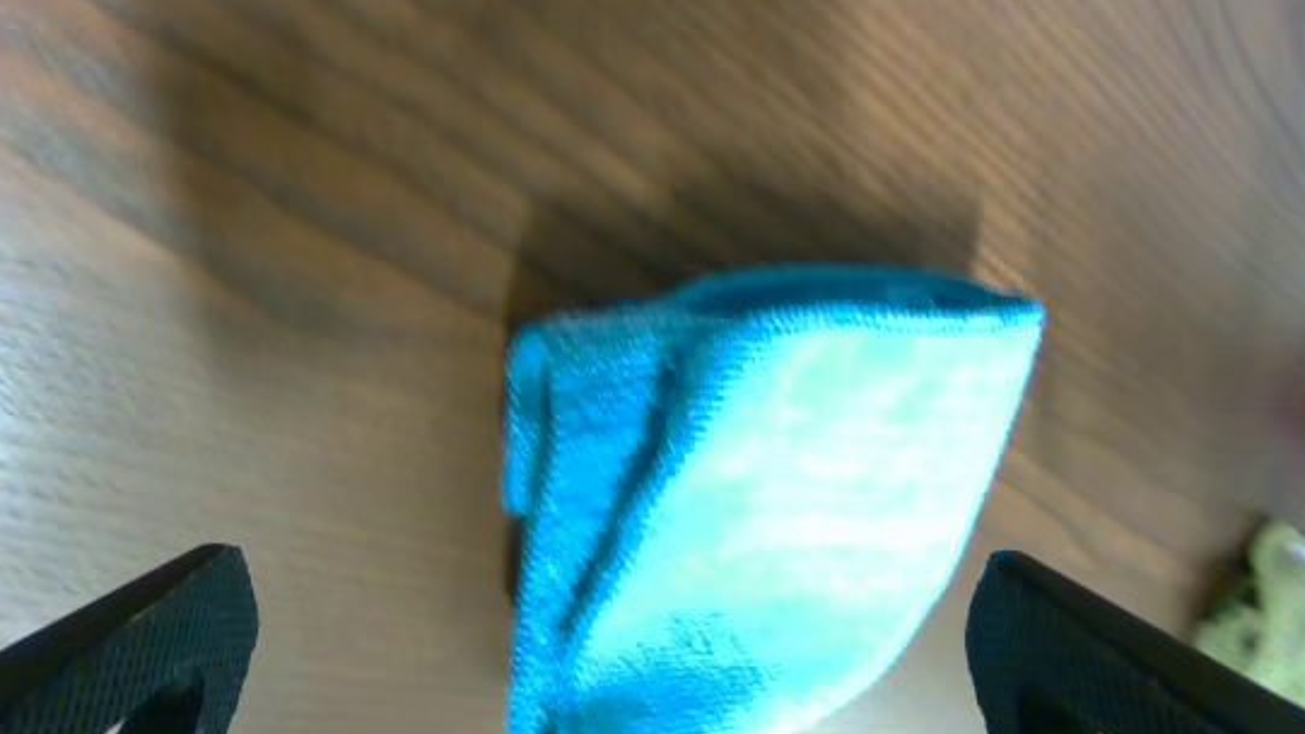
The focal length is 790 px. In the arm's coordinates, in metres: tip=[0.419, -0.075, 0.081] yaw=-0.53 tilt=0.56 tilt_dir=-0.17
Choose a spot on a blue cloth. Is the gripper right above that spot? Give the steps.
Blue cloth: at (761, 418)
Where the gripper would land: (390, 369)
Error right in the picture ≈ 0.065 m
Error up in the picture ≈ -0.008 m
Picture right, in the arm's axes = (cos(yaw), sin(yaw)) = (cos(-0.53), sin(-0.53)) = (0.863, -0.506)
Picture up, in the arm's axes = (-sin(yaw), cos(yaw)) = (0.506, 0.863)
Move = error right × picture right + error up × picture up = 0.065 × (0.863, -0.506) + (-0.008) × (0.506, 0.863) = (0.052, -0.040) m
Target = tip + move = (0.419, -0.075) + (0.052, -0.040) = (0.471, -0.115) m
Distance to move = √(0.052² + (-0.040)²) = 0.066 m
Lined up (within 0.02 m)? 0.066 ≥ 0.02, so no
